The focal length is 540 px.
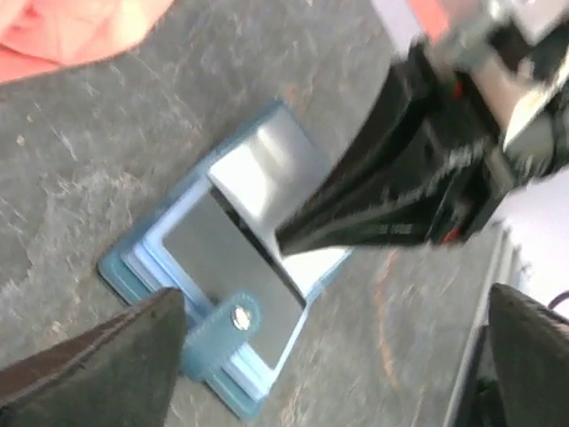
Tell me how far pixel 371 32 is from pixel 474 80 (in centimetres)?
37.0

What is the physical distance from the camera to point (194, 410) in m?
0.243

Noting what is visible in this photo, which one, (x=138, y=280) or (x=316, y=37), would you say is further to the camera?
(x=316, y=37)

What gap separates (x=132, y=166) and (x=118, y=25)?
72 mm

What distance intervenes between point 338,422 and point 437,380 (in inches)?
5.38

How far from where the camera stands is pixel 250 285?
27.7 cm

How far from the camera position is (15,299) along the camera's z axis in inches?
8.09

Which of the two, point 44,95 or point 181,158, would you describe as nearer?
point 44,95

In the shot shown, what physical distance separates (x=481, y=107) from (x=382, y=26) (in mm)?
413

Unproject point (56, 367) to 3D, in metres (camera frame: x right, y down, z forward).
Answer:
(-0.038, 0.026, 0.093)

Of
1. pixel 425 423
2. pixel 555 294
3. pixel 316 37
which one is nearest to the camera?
pixel 425 423

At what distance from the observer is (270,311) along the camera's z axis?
281 mm

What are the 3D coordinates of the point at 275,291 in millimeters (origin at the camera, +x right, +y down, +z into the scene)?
(-4, 42, 289)

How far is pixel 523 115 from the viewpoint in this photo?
205mm

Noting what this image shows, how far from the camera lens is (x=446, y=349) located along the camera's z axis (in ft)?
1.438

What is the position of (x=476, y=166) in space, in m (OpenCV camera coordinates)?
(0.081, -0.020, 0.219)

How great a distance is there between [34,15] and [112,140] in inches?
2.34

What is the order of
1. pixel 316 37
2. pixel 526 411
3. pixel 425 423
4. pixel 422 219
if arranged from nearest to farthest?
pixel 526 411, pixel 422 219, pixel 425 423, pixel 316 37

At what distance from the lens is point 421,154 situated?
224 millimetres

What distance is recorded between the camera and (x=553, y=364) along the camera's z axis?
0.096 m

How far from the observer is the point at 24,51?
23.4 centimetres

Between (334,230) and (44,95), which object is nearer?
(44,95)

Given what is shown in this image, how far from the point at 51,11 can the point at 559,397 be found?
0.245 metres
